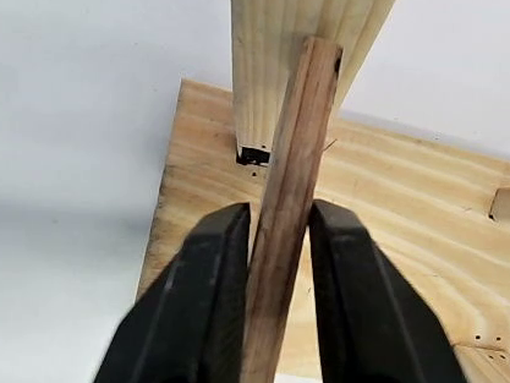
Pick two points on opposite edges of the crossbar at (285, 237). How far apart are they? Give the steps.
Actual span ≈ 1.1 cm
Edge pixels: (256, 231), (302, 241)
Span in pixels = √((302 − 256)² + (241 − 231)²) = 47 px
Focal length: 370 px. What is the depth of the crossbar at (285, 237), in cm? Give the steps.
Depth = focal length × actual span ÷ span in pixels = 370 × 1.1 ÷ 47 = 8.7 cm
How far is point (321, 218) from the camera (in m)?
0.088
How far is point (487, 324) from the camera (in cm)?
21.0
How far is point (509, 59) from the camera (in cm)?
22.5
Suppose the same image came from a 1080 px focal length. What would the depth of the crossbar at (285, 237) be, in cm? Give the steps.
Depth = focal length × actual span ÷ span in pixels = 1080 × 1.1 ÷ 47 = 25.3 cm
